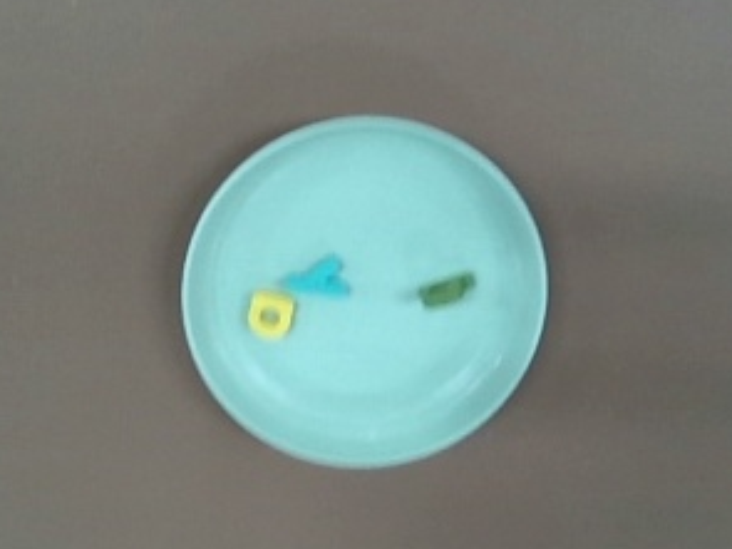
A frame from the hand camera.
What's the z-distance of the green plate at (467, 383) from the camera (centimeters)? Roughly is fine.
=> about 56 cm
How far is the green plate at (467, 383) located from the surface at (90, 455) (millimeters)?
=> about 228 mm
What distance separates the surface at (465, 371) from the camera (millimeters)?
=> about 555 mm
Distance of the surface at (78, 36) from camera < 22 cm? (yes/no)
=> no
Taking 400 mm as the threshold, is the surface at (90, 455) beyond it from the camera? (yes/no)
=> yes
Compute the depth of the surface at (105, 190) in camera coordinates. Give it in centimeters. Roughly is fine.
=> about 52 cm
